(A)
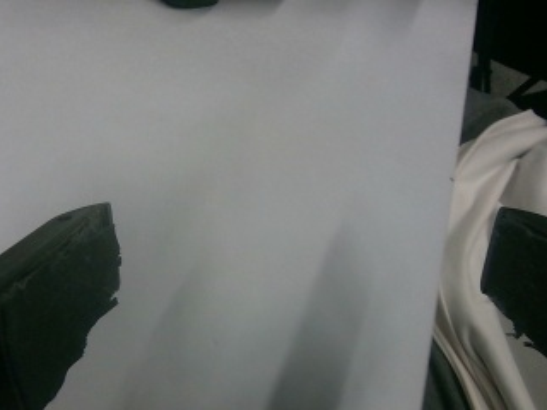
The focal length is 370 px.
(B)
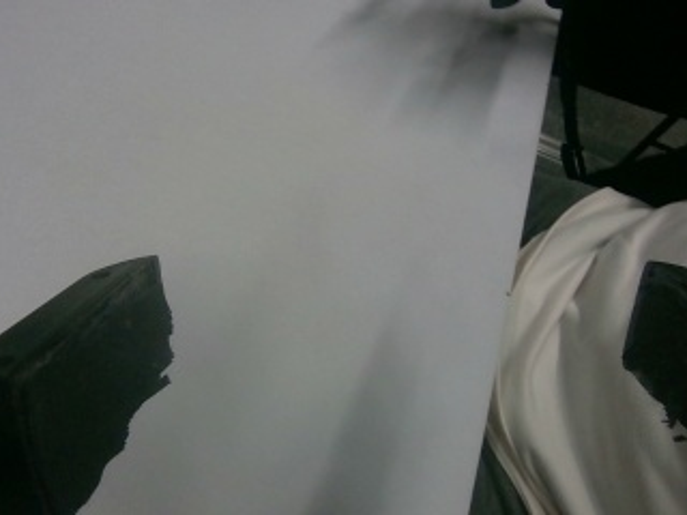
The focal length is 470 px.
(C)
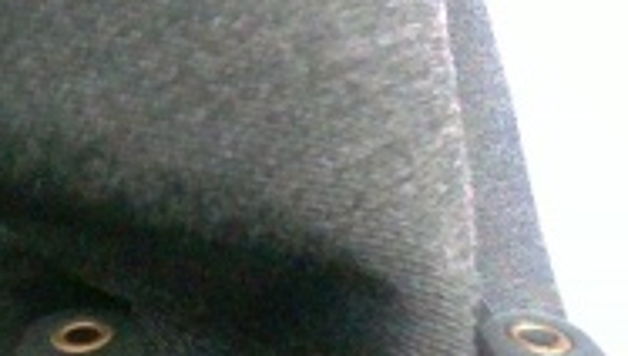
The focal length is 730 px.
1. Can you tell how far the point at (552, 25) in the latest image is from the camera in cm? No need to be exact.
32 centimetres
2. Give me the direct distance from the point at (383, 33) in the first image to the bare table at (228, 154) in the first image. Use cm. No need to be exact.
16 centimetres
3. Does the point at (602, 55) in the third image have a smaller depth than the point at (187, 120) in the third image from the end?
no
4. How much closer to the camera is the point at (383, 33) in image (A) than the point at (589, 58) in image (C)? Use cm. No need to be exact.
7 centimetres
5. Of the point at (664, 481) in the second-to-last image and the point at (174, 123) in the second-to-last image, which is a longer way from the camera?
the point at (174, 123) in the second-to-last image
